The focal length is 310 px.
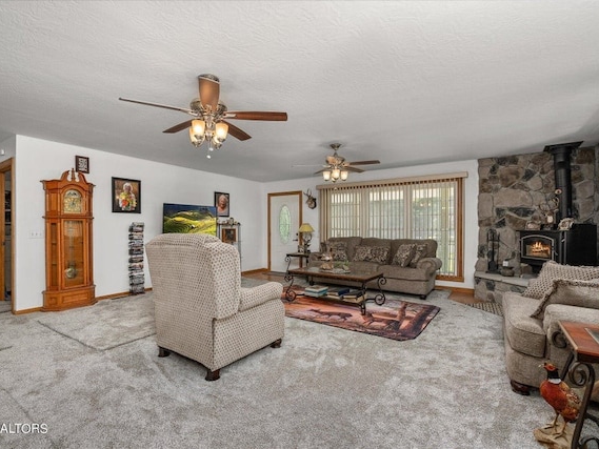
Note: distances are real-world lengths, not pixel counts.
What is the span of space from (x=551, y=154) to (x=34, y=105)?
6974mm

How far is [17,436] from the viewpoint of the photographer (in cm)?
174

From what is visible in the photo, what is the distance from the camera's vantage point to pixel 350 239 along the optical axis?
6.65m

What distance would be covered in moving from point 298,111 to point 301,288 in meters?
3.37

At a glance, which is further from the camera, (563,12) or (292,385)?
(292,385)

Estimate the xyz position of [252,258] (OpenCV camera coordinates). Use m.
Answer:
(-1.26, 0.89, 8.14)

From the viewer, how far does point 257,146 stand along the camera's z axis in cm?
472

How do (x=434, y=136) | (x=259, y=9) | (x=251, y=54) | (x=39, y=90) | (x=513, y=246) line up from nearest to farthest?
(x=259, y=9)
(x=251, y=54)
(x=39, y=90)
(x=434, y=136)
(x=513, y=246)

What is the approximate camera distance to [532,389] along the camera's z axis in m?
2.35

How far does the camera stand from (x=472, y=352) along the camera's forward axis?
298 cm

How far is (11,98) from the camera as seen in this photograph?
2.87m

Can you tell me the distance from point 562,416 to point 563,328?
0.49 meters

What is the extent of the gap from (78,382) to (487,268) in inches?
239

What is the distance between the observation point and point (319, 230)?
7558 millimetres

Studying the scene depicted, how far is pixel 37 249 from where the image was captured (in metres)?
4.31

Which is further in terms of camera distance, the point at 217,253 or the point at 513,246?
the point at 513,246

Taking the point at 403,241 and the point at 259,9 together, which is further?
the point at 403,241

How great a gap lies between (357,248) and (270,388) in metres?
4.26

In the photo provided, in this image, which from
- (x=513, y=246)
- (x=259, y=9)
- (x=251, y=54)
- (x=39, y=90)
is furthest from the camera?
(x=513, y=246)

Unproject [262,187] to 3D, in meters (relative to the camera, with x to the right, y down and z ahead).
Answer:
(-1.02, -1.01, 8.52)

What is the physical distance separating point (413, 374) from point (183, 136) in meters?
3.83

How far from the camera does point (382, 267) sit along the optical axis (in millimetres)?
5558

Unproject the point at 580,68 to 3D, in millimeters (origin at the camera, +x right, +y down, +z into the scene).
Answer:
(2165, -1203, 2482)
